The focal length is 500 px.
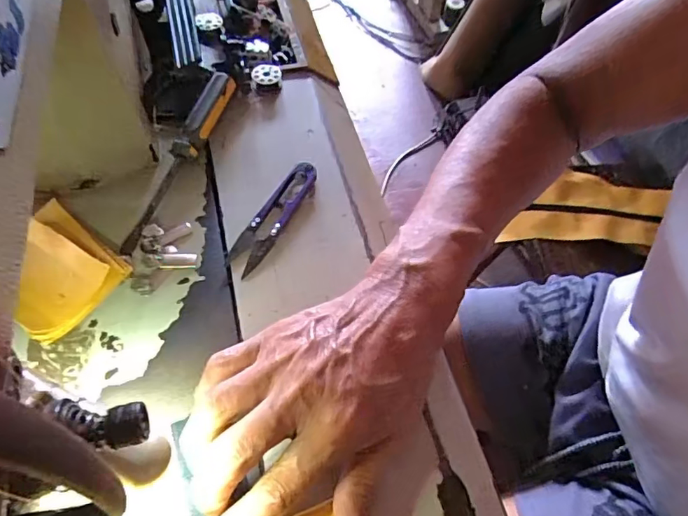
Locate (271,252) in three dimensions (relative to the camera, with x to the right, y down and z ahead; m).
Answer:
(-0.048, -0.004, 0.333)

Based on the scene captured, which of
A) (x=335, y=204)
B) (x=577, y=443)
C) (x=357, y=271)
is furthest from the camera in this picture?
(x=577, y=443)

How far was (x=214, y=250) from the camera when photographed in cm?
33.8

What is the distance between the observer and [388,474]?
0.247m

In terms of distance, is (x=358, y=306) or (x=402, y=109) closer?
(x=358, y=306)

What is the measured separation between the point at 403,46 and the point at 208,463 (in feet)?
6.047

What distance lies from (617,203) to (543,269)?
18.4 cm

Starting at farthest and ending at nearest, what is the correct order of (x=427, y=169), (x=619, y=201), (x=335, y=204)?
1. (x=427, y=169)
2. (x=619, y=201)
3. (x=335, y=204)

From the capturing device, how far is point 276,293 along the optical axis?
318 mm

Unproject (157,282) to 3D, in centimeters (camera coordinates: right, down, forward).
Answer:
(-12.0, 1.6, 32.0)

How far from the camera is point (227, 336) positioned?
11.94 inches

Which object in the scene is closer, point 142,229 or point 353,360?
point 353,360

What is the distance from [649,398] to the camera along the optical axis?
0.353 metres

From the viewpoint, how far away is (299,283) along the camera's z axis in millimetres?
321

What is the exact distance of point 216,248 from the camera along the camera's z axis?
33.9 cm

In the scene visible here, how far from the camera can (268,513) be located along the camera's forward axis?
221 mm

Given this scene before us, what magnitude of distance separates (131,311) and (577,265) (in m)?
0.599

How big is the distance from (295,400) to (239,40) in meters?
0.348

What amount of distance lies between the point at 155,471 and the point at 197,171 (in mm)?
249

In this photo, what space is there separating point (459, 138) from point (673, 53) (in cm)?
13.5

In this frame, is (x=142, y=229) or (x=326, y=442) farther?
(x=142, y=229)

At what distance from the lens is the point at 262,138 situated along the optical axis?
40.4 cm

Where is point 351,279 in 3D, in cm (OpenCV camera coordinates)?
(0.5, 1.4, 32.4)
